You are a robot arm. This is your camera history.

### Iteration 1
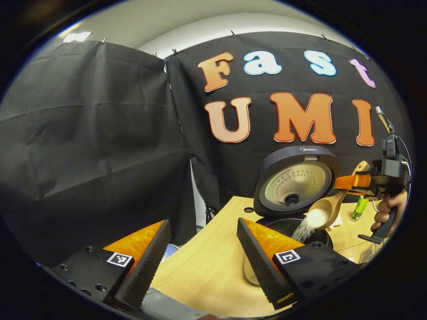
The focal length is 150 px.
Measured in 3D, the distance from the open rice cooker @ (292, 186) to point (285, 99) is 609 mm.
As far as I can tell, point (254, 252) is 85 mm from the camera.
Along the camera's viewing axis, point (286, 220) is 373 mm out.
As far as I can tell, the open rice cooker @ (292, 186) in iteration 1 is 336 mm from the camera.

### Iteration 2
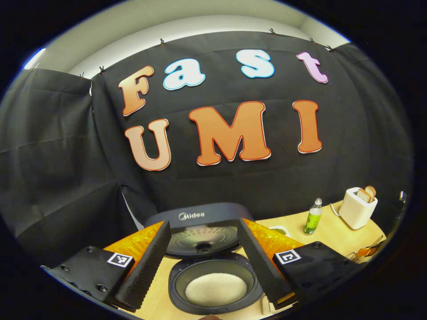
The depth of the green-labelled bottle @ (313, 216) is 450 mm.

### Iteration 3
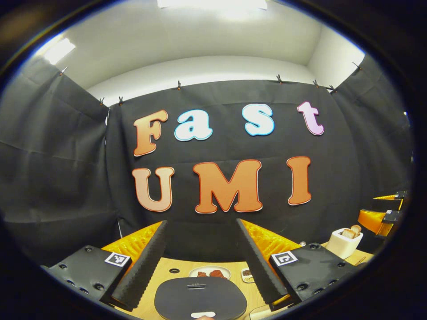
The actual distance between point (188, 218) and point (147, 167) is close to 459 mm.
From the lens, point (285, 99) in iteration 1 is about 669 mm away.
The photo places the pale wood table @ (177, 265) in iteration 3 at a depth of 593 mm.
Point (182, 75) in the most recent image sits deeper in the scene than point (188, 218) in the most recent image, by 320 mm.
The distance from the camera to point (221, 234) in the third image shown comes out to 718 mm.
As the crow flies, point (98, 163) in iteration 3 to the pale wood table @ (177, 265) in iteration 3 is 940 mm.
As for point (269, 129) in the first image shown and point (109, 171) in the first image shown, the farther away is point (269, 129) in the first image shown.
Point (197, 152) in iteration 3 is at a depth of 827 mm.
